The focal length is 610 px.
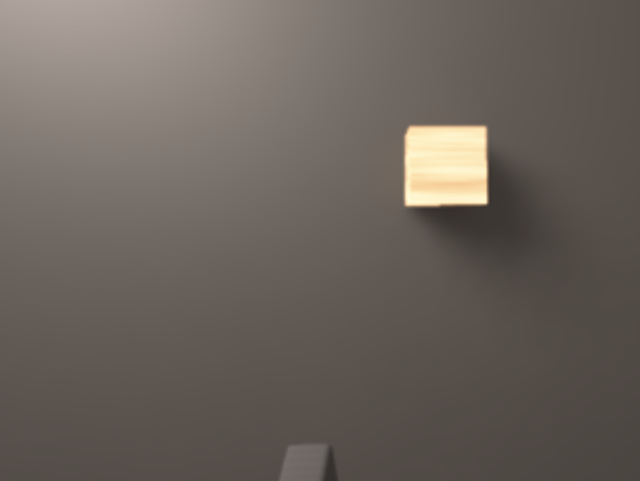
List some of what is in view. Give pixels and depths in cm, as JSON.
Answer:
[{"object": "block", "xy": [445, 166], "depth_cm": 23.0}]

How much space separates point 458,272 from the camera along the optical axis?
26.1cm

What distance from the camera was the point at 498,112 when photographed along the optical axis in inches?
10.09

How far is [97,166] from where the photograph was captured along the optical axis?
0.895ft

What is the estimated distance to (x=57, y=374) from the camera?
277 millimetres

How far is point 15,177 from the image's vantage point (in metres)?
0.276

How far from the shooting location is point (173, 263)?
0.272 m

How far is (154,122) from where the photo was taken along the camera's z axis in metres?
0.270

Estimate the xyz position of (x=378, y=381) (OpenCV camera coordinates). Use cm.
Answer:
(2.7, 5.9, 26.6)

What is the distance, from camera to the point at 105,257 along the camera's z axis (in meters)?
0.274
